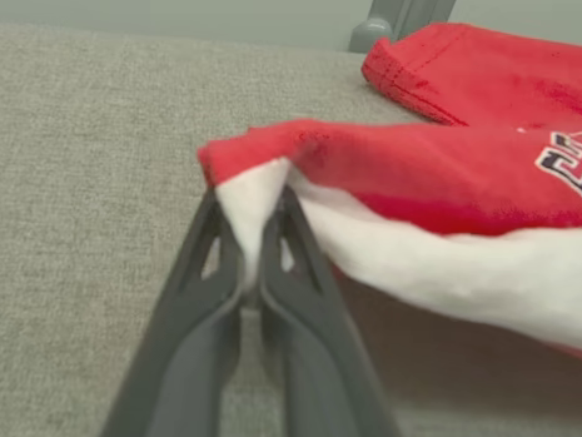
Does the spot at (321, 85) or the spot at (194, 343) sit farther from the camera?
The spot at (321, 85).
Depth of the spot at (155, 80) from the viewer, in mm? Roughly is fine.
240 mm.
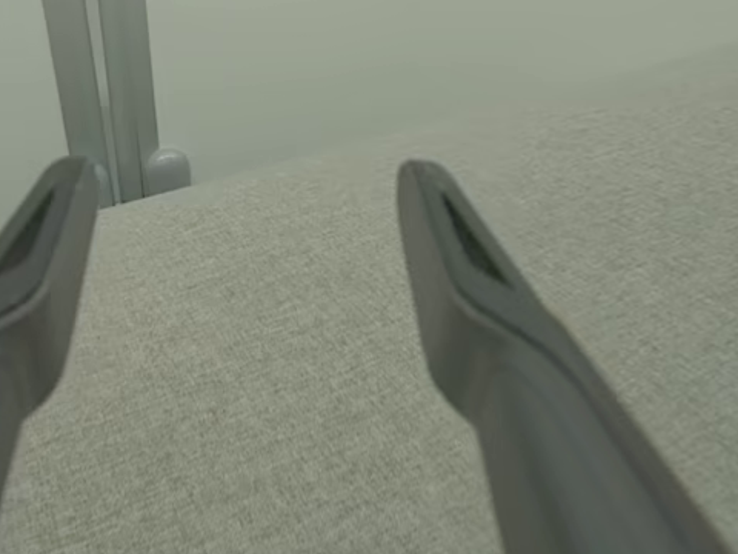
Does the spot at (156, 539) or the spot at (403, 417) sit farther from the camera?
The spot at (403, 417).
Depth of the spot at (60, 108) from the viewer, in mm? Roughly is fine.
567 mm.
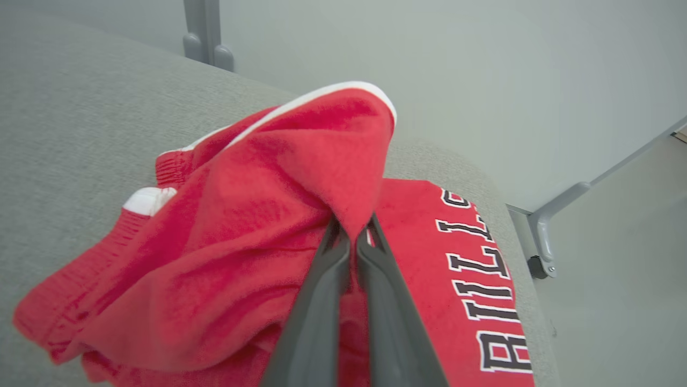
Does the spot at (513, 37) or the spot at (196, 57) sit farther from the camera?
The spot at (196, 57).
Depth of the spot at (141, 32) from the viewer, in mm? Roughly is fine.
557 mm.
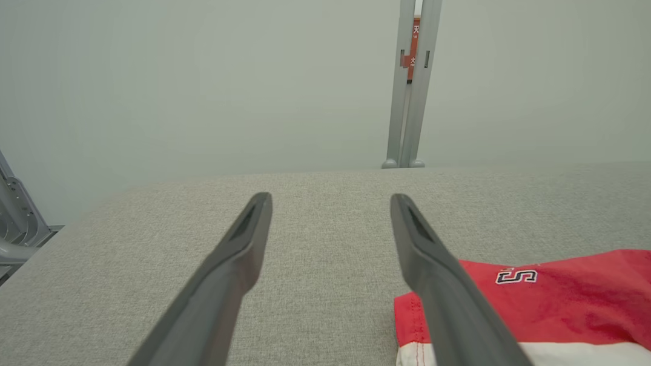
Does the spot at (585, 47) or the spot at (627, 155) sit farther from the camera?
The spot at (627, 155).
Depth of the spot at (191, 51) from the viewer, in mm? Roughly is fine.
621 mm.
